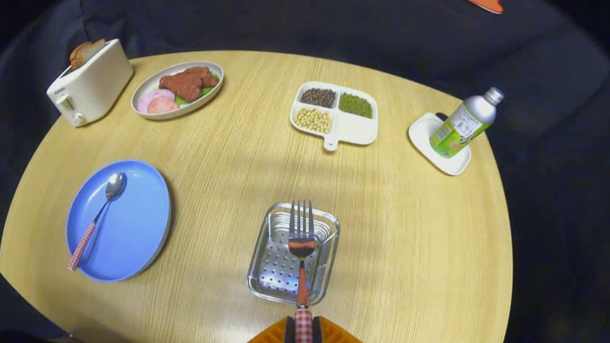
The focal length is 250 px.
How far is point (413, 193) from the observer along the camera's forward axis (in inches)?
14.50

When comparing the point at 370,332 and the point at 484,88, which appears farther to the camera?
the point at 484,88

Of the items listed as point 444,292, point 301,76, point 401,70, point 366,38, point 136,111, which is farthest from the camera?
point 401,70

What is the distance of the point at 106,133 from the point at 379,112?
1.833 feet

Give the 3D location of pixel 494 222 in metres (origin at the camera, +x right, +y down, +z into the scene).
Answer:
(0.362, 0.088, 0.361)

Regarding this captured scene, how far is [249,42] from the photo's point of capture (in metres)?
0.648

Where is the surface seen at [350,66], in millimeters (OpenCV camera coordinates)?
(112, -314, 573)

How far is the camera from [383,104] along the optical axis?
48.9 centimetres

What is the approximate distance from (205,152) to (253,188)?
11.0 centimetres

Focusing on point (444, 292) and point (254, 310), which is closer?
point (254, 310)

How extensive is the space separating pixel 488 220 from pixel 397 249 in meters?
0.220

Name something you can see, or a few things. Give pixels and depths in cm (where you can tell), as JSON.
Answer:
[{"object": "desk", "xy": [419, 239], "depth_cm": 32.5}, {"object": "wire cutlery holder", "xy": [292, 263]}, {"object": "blue plate", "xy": [135, 227], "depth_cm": 28.7}, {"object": "spoon", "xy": [95, 221], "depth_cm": 27.1}]

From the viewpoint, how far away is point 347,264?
29.5cm

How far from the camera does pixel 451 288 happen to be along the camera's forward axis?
0.284 meters

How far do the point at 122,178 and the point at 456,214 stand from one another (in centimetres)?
55.4

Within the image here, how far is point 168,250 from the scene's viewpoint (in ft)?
0.925

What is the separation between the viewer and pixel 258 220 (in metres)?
0.319

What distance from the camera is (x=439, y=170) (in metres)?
0.405
